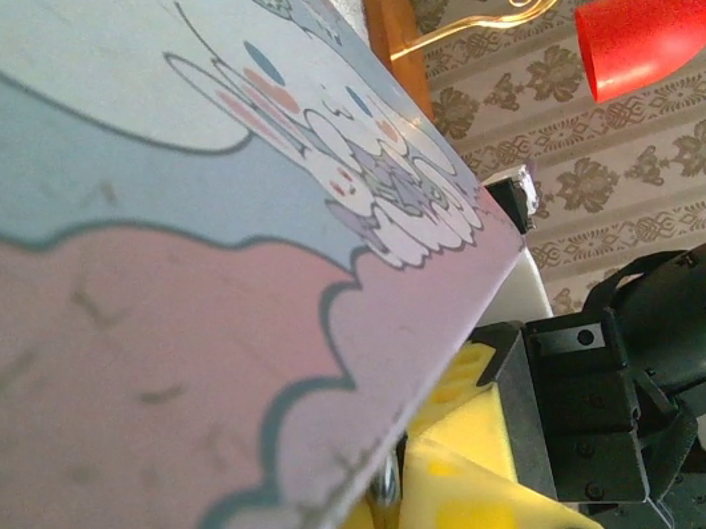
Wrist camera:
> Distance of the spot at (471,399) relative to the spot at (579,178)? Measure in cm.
Approx. 56.4 cm
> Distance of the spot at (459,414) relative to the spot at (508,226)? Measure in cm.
Approx. 8.3 cm
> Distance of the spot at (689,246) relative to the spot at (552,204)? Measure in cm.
Approx. 16.5 cm
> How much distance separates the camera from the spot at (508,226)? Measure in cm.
Approx. 19.3 cm
